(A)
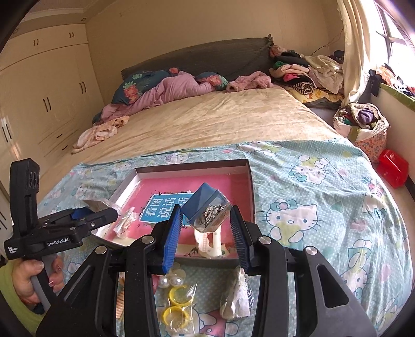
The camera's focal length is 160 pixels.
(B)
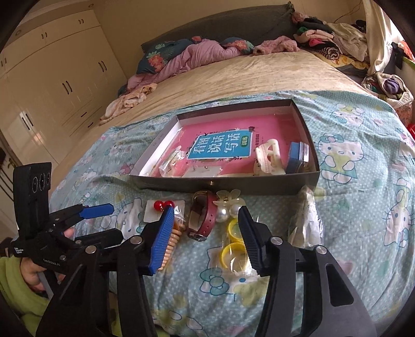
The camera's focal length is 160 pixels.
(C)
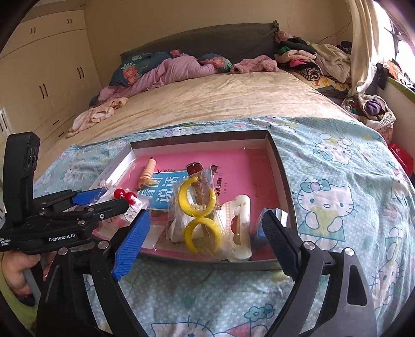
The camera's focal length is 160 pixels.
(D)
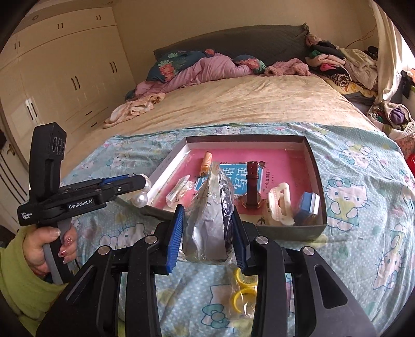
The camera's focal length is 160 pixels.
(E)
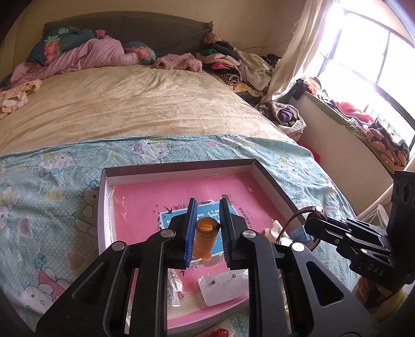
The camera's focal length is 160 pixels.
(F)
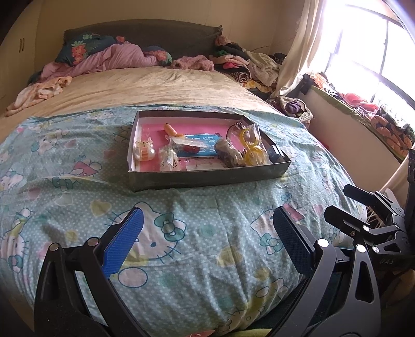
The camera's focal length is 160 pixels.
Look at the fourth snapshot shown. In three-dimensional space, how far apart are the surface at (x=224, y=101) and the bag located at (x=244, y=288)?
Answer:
739 mm
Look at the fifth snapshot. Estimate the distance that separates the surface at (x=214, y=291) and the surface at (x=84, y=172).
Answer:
275 mm
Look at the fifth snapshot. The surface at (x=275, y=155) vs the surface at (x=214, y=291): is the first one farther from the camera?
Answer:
yes
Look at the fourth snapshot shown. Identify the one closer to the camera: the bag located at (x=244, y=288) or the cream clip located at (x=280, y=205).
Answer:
the bag
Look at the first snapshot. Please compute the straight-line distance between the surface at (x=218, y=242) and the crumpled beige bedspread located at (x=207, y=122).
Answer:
593 mm
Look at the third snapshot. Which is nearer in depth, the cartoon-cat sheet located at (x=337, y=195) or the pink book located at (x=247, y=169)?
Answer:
the cartoon-cat sheet
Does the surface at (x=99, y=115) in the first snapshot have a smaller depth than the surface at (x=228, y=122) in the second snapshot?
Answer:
no
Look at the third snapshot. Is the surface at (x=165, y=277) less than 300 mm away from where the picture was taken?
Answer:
yes
